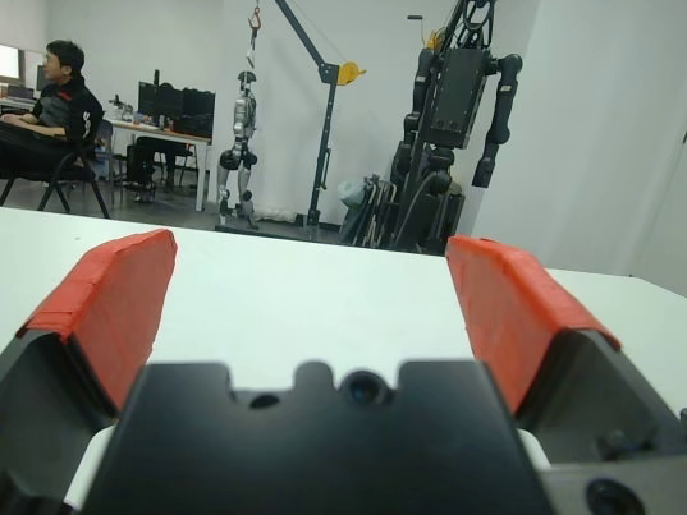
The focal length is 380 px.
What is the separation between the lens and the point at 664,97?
2795 mm

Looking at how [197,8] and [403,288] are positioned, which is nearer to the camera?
[403,288]

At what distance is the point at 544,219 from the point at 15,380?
320.9 centimetres

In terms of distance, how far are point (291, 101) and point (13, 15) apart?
331.8 cm

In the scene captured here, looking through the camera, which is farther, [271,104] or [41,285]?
[271,104]

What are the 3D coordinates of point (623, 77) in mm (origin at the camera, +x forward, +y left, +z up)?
(2733, -1856, 1195)

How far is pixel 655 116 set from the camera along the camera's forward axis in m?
2.83

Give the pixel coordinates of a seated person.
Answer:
[36,114]

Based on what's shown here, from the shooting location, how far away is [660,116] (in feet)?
9.29

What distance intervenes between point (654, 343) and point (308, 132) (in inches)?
121.76

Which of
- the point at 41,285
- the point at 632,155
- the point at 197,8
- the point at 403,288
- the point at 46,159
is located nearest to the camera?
the point at 41,285

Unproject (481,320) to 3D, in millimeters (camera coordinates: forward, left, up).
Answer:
(110, -39, -18)

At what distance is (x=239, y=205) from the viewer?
259.3cm

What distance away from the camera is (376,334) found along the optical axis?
38.7 centimetres

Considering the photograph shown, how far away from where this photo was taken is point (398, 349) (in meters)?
0.37

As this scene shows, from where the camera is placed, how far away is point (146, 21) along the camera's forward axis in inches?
161.80

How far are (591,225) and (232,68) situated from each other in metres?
3.01

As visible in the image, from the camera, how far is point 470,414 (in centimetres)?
5.4
